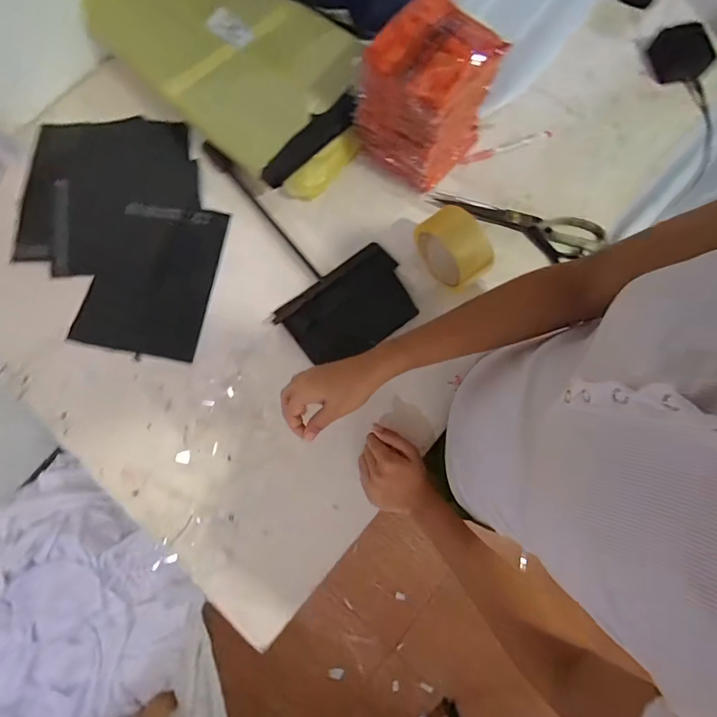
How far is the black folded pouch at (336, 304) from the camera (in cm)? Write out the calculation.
Edge pixels: (291, 337), (397, 262)
Physical size parallel to the image plane ~ 18.0 cm
Apparent size = sqrt((397 - 291)**2 + (337 - 262)**2) = 130 px
Focal length ~ 400 px
Depth = focal length * physical size / apparent size = 400 * 18.0 / 130 = 55.4 cm
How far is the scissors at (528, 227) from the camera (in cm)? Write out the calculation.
Edge pixels: (427, 199), (605, 231)
Physical size parallel to the image plane ~ 26.0 cm
Apparent size = sqrt((605 - 427)**2 + (231 - 199)**2) = 181 px
Depth = focal length * physical size / apparent size = 400 * 26.0 / 181 = 57.5 cm
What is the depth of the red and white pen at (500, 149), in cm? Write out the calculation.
Edge pixels: (462, 161), (551, 133)
Physical size parallel to the image plane ~ 14.3 cm
Apparent size = sqrt((551 - 462)**2 + (161 - 133)**2) = 93 px
Depth = focal length * physical size / apparent size = 400 * 14.3 / 93 = 61.5 cm
